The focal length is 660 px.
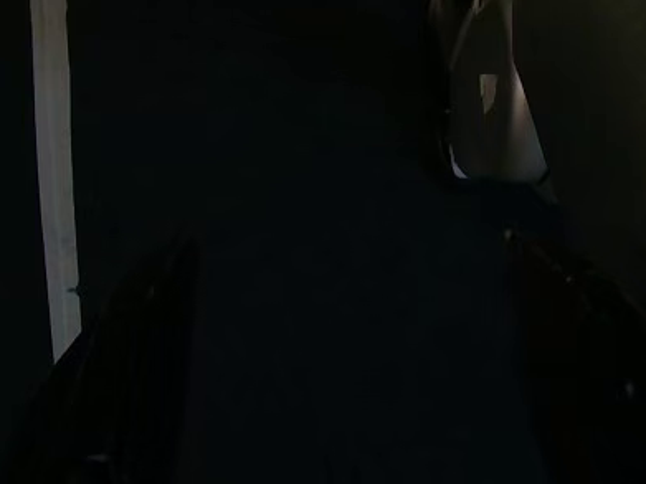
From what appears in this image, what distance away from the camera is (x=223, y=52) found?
1.502 ft

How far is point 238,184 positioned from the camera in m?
0.49

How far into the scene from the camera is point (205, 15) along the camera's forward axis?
45.0cm

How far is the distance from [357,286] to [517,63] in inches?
13.36

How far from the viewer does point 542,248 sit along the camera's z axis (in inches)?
3.66

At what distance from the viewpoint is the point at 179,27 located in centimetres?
45.0

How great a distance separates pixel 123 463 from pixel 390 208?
1.404ft

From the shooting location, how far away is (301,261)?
0.52m

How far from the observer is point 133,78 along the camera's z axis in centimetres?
45.6

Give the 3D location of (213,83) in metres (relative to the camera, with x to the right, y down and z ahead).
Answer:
(-0.077, -0.113, 0.464)

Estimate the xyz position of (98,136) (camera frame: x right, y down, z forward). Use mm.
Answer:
(-160, -76, 466)

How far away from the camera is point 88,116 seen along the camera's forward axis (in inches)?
18.12

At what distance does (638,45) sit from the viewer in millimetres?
130

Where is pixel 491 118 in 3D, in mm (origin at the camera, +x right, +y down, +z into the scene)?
(83, -61, 325)
